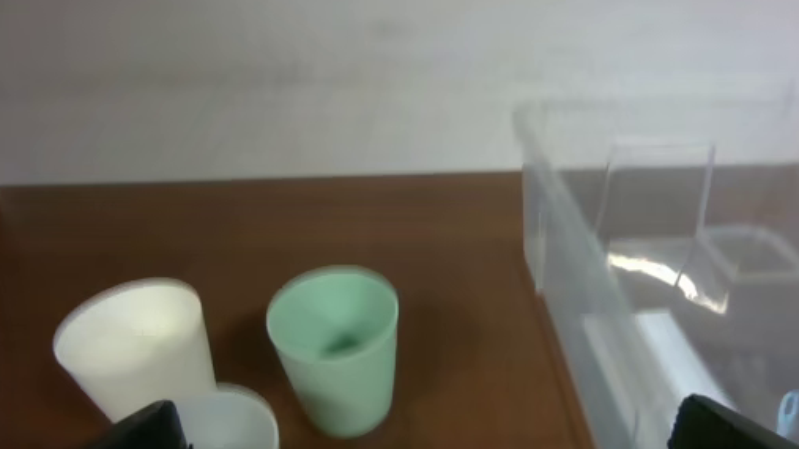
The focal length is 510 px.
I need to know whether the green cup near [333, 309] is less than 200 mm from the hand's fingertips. nope
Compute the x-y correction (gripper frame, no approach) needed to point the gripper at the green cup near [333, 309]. 68 mm to the left; 117 mm down
